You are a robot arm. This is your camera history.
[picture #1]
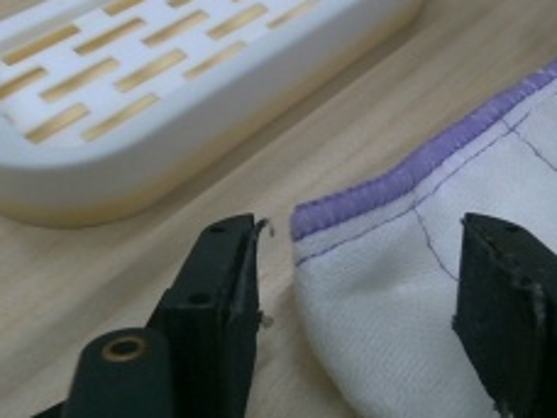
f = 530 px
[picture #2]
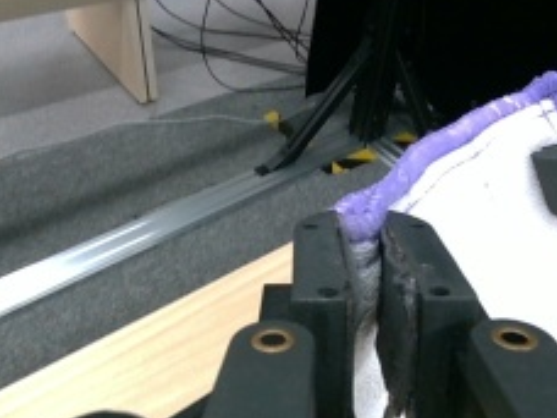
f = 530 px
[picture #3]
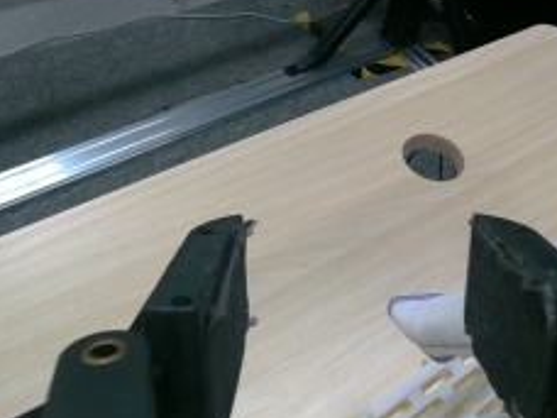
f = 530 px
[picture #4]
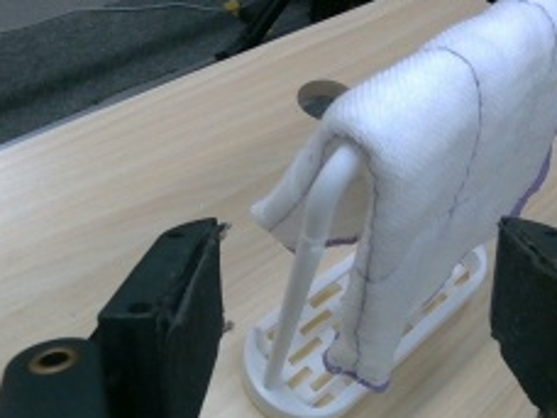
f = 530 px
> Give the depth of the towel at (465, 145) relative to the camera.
14.4 centimetres
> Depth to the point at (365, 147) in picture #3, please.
40.5 centimetres
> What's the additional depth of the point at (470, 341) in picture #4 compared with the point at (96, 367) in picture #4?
24.2 centimetres
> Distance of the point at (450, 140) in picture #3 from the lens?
41.7 centimetres
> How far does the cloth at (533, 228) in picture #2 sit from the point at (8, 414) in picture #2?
29.7 centimetres
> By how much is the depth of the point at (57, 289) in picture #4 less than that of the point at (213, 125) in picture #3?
96.8 centimetres
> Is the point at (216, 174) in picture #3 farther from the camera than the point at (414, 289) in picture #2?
yes
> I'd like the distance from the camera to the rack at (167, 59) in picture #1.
14.9 centimetres
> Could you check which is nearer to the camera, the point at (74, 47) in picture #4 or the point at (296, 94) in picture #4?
the point at (296, 94) in picture #4
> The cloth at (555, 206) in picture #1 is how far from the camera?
13.3 centimetres
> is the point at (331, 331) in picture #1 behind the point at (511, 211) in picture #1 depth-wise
no
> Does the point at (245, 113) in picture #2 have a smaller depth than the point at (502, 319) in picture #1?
no
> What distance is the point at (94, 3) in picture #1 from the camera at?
15.8 centimetres
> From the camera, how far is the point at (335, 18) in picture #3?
153.6 centimetres
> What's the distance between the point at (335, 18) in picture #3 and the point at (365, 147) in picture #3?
124.4 centimetres
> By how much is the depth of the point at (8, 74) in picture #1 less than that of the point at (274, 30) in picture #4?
133.2 centimetres
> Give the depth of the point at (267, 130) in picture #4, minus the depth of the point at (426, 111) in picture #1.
23.9 centimetres
